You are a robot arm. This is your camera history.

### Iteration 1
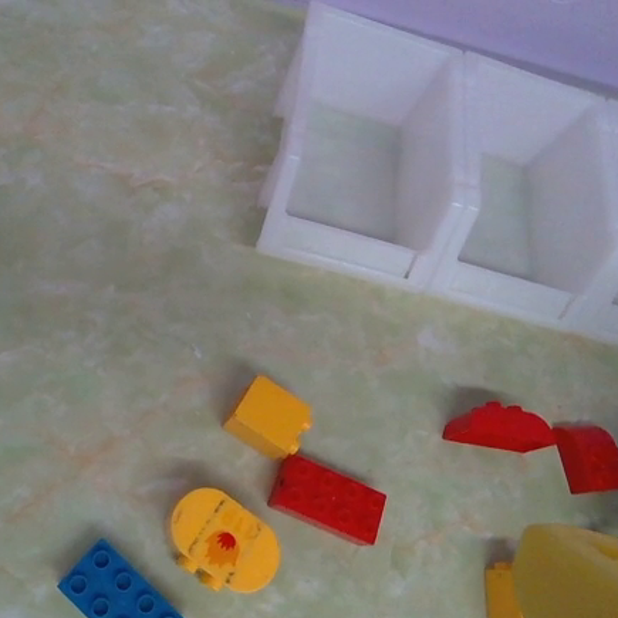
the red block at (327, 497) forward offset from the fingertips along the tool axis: 17.4cm
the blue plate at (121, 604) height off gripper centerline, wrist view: Down 18.7cm
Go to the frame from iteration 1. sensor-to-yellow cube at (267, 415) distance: 32.9cm

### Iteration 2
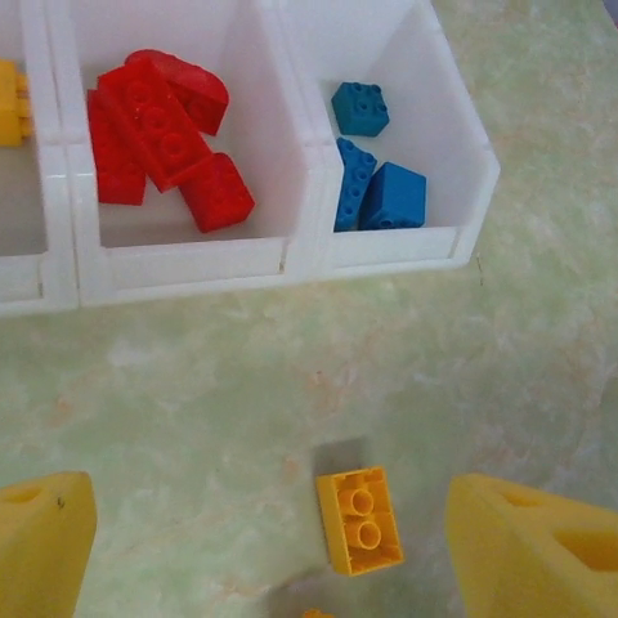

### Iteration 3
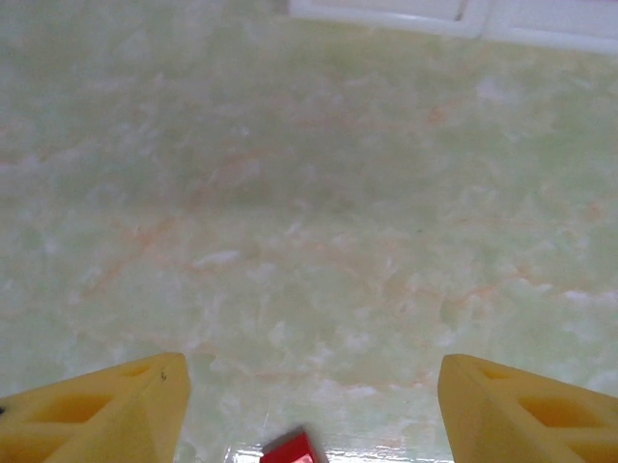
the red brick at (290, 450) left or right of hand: Left

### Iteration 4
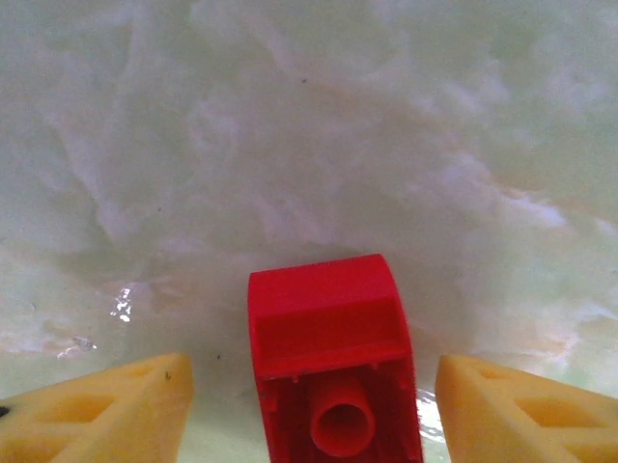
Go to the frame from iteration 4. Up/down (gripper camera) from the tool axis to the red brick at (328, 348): Up
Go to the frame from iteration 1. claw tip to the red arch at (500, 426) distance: 31.6cm
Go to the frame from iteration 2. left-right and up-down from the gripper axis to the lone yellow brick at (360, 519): Right 4.7cm; down 15.0cm
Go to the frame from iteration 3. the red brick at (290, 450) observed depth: 22.3cm
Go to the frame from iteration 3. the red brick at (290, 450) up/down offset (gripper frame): Down 14.9cm
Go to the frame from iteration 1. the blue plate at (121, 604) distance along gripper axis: 11.5cm
